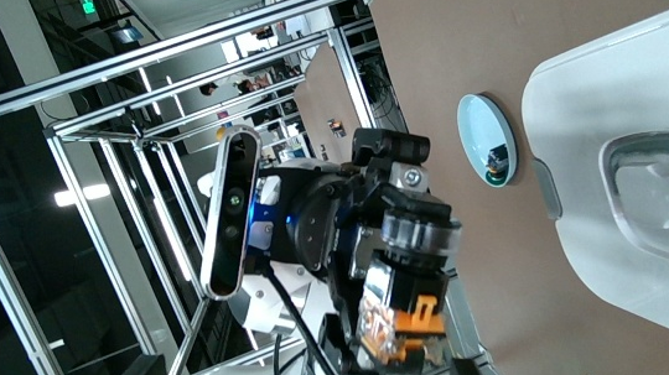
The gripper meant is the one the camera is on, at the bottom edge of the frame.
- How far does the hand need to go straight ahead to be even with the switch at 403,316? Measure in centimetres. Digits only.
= 4
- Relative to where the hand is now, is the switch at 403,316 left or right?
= right
